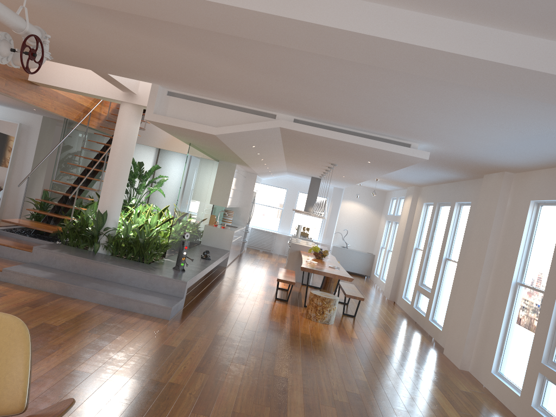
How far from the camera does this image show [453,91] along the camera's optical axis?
11.4ft

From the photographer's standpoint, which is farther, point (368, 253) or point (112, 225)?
point (368, 253)

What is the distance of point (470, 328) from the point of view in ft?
21.1

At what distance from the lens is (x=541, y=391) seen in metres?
4.82

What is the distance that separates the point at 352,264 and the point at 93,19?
12.0 metres

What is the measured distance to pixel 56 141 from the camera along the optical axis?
11524mm

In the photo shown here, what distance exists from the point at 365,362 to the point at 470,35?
4242mm

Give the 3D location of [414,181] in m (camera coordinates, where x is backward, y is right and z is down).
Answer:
(-10.17, 2.88, -0.57)

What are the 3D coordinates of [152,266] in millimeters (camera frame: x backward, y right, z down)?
(-6822, -1781, 819)

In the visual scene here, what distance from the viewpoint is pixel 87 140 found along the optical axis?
375 inches

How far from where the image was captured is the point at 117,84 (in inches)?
254

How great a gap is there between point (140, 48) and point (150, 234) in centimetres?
395

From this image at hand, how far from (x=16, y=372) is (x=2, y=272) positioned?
3818 mm

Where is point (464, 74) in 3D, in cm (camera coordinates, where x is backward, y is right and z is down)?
(-286, 111, -79)

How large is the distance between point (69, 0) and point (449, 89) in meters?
2.76

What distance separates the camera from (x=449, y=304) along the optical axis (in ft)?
25.2

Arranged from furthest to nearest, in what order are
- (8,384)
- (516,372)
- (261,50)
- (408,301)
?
(408,301) → (516,372) → (261,50) → (8,384)

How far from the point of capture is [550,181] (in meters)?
5.43

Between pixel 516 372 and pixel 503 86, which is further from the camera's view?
pixel 516 372

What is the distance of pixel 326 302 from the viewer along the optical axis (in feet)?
23.9

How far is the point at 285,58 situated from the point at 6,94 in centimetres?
480

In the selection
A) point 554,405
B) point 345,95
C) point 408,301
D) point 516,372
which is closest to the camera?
point 345,95

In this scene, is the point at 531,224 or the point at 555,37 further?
the point at 531,224
